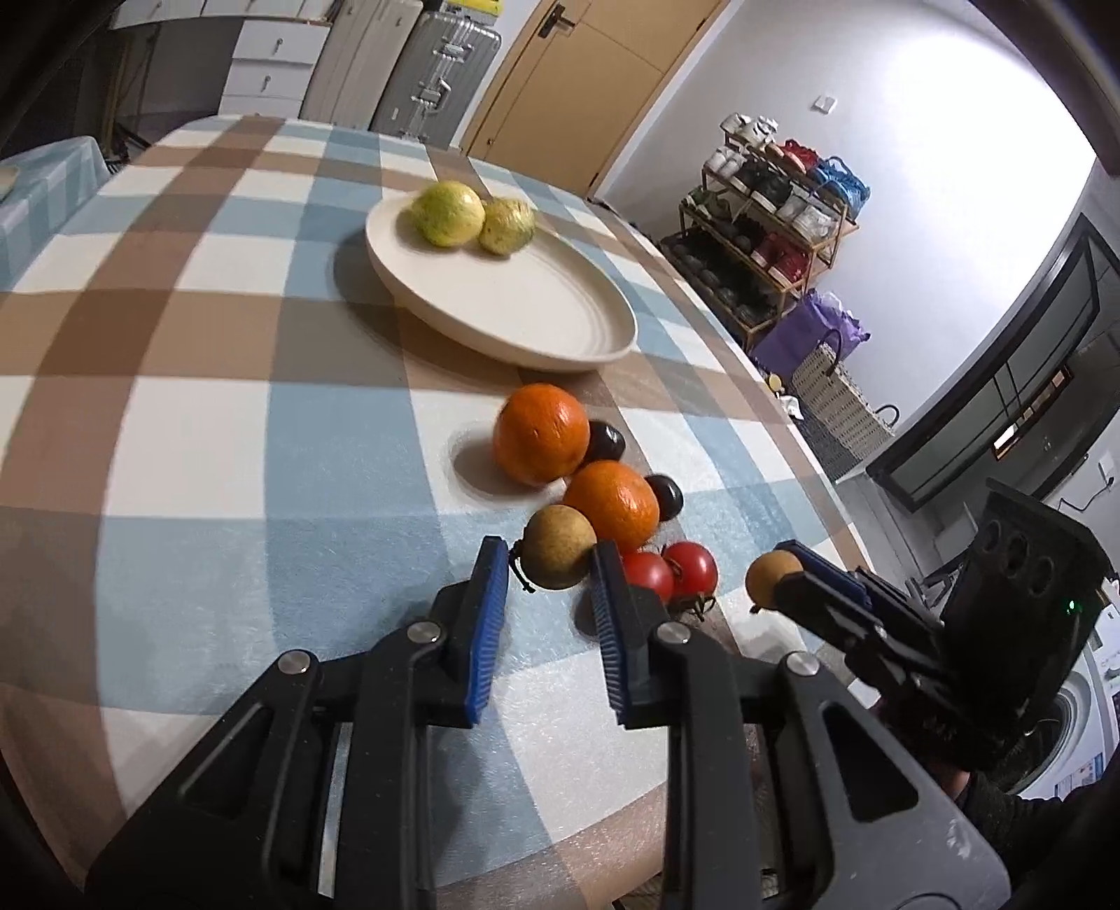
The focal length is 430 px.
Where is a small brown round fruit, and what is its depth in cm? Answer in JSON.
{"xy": [558, 547], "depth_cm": 14.0}
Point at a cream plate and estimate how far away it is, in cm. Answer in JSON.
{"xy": [560, 319], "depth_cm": 33.5}
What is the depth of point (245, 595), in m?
0.121
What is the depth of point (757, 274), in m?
1.840
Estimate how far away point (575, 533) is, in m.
0.143
